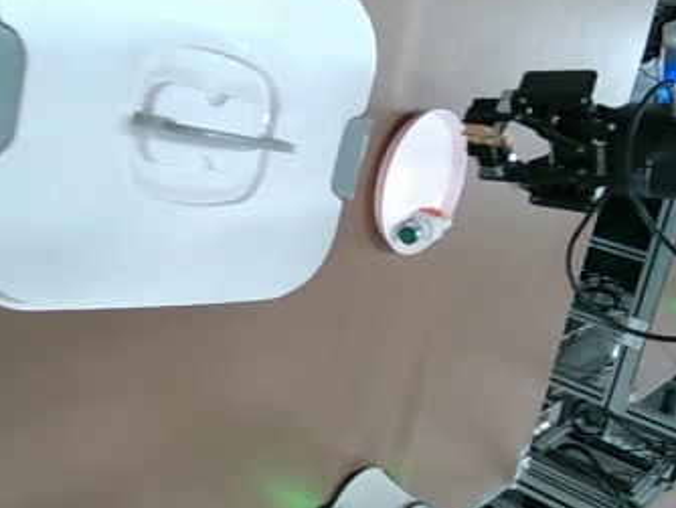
The range from the camera to the pink plate near (417,162) is 98.0 cm.
The range from the camera to the box near (128,15) is 43.2 cm.
The range from the camera to the surface at (391,274) is 103.2 cm.
The range from the camera to the surface at (507,288) is 133.5 cm.
The range from the camera to the surface at (442,102) is 100.4 cm.
The range from the camera to the surface at (33,387) is 63.8 cm.
Of the two, the surface at (272,391) and the surface at (537,411), the one nearest the camera is the surface at (272,391).
distance from the box near (128,15) to the pink plate near (417,162) is roughly 58.9 cm
